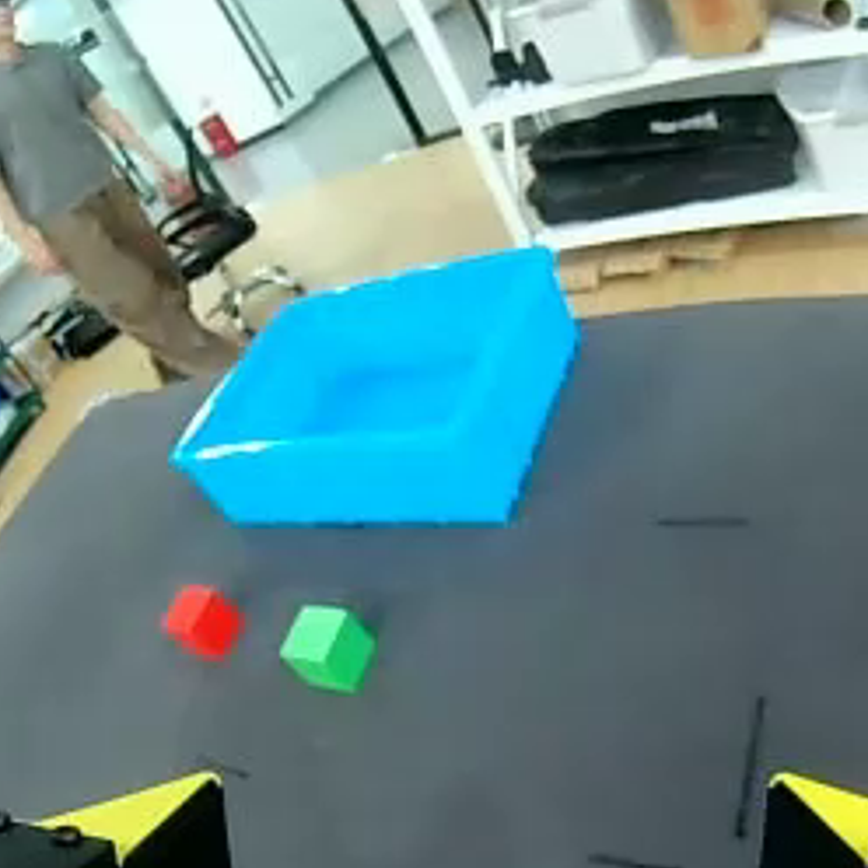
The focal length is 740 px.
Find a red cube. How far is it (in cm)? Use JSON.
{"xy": [204, 624], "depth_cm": 40.4}
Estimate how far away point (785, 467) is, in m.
0.346
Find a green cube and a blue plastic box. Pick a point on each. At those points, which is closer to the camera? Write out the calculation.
Green cube: at (330, 645), depth ≈ 34.5 cm
Blue plastic box: at (393, 400), depth ≈ 51.4 cm
Depths: 34.5 < 51.4
Closer: green cube
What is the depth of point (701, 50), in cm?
130.7
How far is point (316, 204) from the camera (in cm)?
342.8
